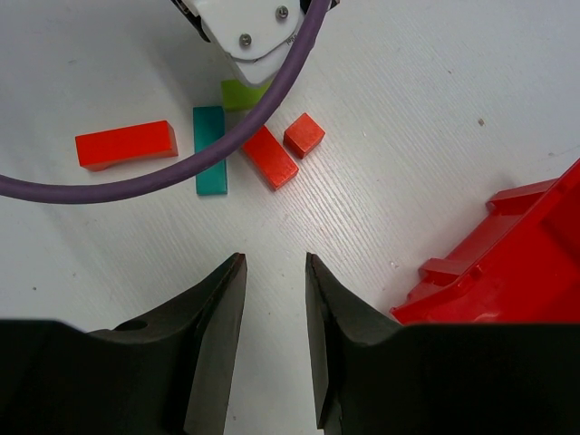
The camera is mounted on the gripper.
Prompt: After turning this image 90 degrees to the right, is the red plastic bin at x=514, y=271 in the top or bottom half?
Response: Bottom.

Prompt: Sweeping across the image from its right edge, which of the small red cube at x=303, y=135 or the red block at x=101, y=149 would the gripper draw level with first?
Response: The small red cube.

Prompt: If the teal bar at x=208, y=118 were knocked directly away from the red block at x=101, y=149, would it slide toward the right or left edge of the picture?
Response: Right.

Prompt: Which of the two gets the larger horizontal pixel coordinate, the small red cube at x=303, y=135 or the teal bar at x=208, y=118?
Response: The small red cube.

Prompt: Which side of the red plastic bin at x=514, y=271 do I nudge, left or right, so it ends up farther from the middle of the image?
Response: Left.

